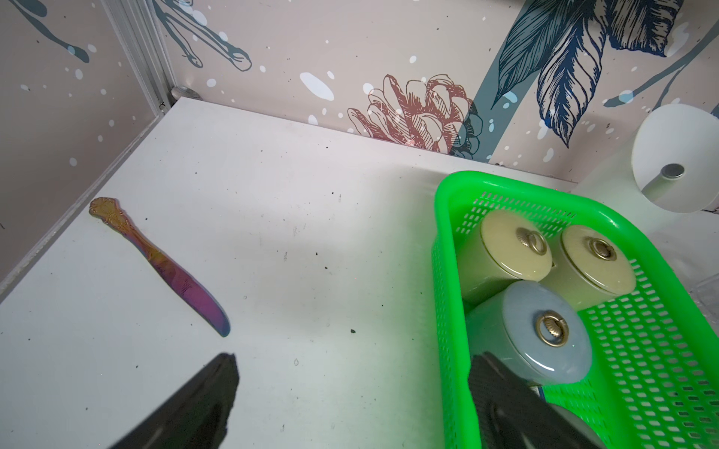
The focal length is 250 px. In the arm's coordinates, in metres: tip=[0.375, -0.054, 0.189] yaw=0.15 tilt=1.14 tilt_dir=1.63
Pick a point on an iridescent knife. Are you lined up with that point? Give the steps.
Iridescent knife: pixel (163, 268)
Going straight down, the gripper lands at: (318, 401)
Error right in the picture ≈ -0.176 m
Error up in the picture ≈ 0.111 m
Picture right, in the arm's axes = (cos(yaw), sin(yaw)) = (cos(0.15), sin(0.15)) = (0.989, 0.149)
Picture up, in the arm's axes = (-sin(yaw), cos(yaw)) = (-0.149, 0.989)
Move = error right × picture right + error up × picture up = -0.176 × (0.989, 0.149) + 0.111 × (-0.149, 0.989) = (-0.191, 0.084) m
New position = tip + move = (0.375, -0.054) + (-0.191, 0.084) = (0.184, 0.030) m
Length of the move = √((-0.191)² + 0.084²) = 0.209 m
Lined up (within 0.02 m)? 0.209 ≥ 0.02, so no
